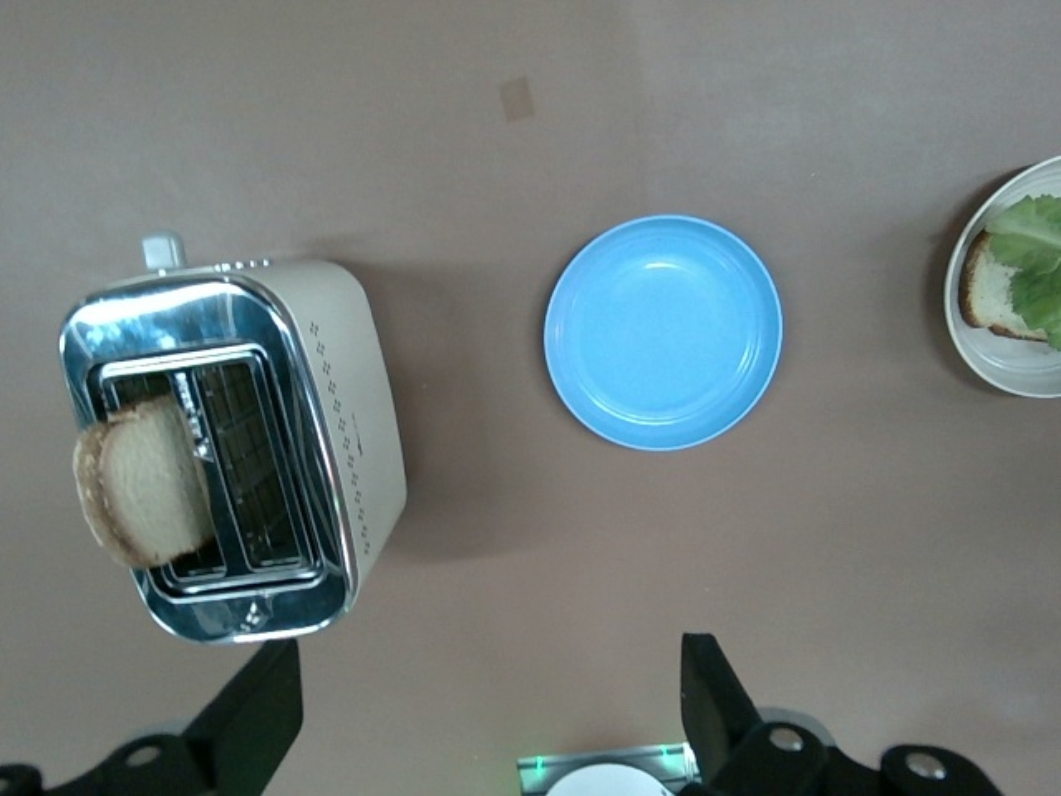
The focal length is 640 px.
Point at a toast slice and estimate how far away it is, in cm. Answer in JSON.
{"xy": [138, 471], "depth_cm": 38.3}
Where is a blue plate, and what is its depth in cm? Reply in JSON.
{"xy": [665, 310], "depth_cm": 54.7}
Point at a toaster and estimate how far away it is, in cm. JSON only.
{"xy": [262, 347], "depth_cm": 38.4}
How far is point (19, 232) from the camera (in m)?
0.55
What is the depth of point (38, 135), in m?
0.53
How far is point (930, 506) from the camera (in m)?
0.60
